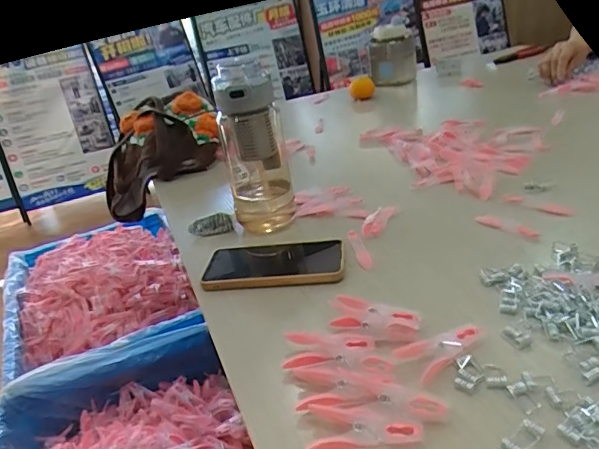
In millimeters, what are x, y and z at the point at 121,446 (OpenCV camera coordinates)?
(-279, 348, 752)

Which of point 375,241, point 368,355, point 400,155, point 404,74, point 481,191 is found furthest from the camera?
point 404,74

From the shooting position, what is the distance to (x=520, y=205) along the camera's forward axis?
22.63 inches

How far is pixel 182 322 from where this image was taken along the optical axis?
1.02 m

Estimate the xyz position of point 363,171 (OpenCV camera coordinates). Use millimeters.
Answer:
(114, -94, 854)

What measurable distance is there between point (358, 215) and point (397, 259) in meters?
0.11

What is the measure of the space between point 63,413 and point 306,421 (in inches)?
30.56

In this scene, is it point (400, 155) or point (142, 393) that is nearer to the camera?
point (400, 155)

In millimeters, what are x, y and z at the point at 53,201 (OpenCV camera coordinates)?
(-1355, -125, 2648)

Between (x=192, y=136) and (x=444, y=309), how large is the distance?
21.10 inches

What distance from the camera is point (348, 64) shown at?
2.54 metres

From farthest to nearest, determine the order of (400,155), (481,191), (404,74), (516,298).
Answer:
(404,74) > (400,155) > (481,191) > (516,298)

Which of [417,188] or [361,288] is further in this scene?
[417,188]

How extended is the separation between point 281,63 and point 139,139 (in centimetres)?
184.7

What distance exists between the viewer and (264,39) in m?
2.59

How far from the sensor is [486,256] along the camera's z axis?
0.54m

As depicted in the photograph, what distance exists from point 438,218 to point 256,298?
0.23 metres

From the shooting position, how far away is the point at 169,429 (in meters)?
0.82

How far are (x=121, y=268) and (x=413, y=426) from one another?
3.319 ft

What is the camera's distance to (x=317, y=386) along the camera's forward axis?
373 millimetres

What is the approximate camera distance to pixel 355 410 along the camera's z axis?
34.2 centimetres

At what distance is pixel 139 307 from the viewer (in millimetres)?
1132

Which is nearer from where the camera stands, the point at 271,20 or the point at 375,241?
the point at 375,241
